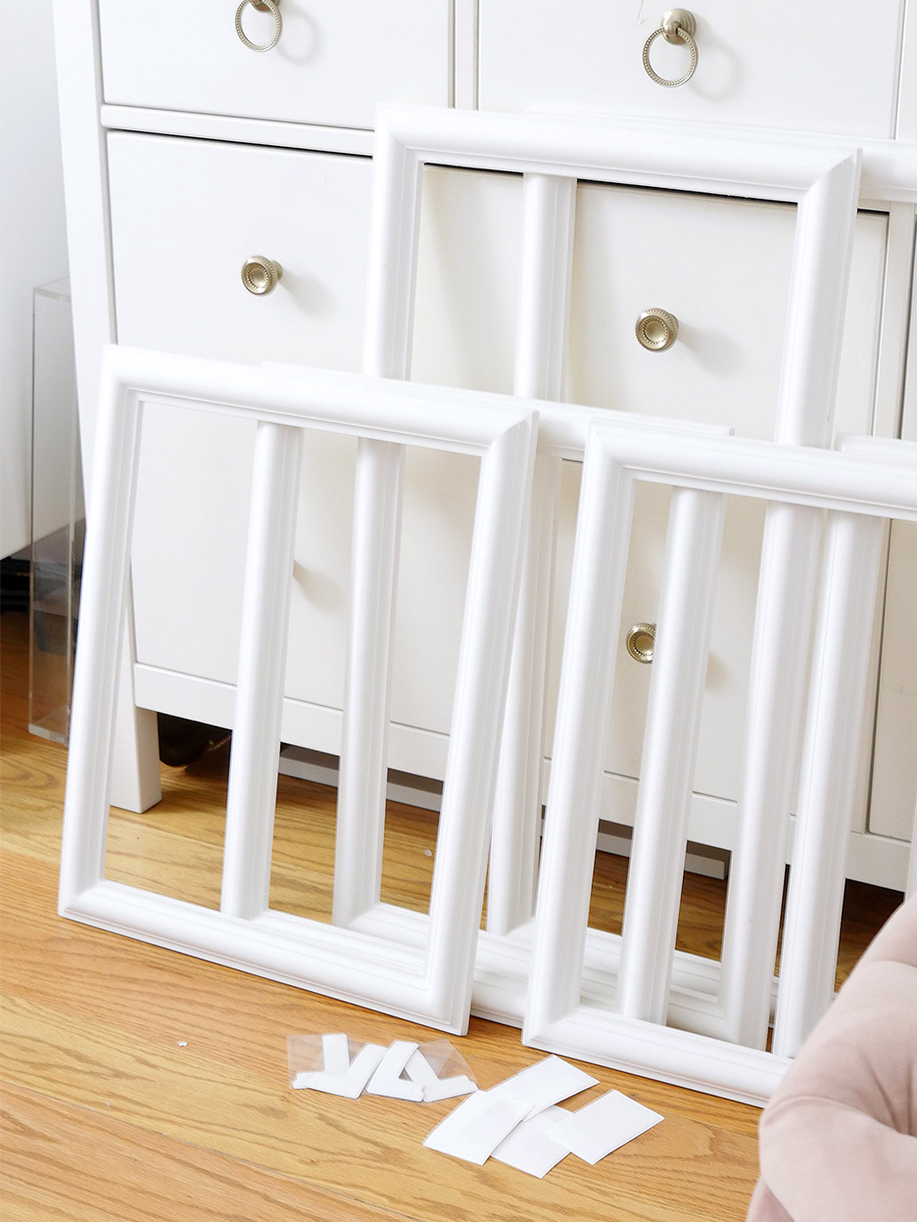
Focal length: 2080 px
At its longest, the gold drawer knob near (674, 34) measures roughly 0.05 meters.
The white picture frame near (541, 377) measures 0.30 meters across.
The larger object between the adhesive strip near (603, 1126) and the white picture frame near (541, 377) turns out to be the white picture frame.
From one end to the other, the clear plastic bag is roughly 0.12 meters.
The physical width of the adhesive strip near (603, 1126) comes out to 0.03 meters.
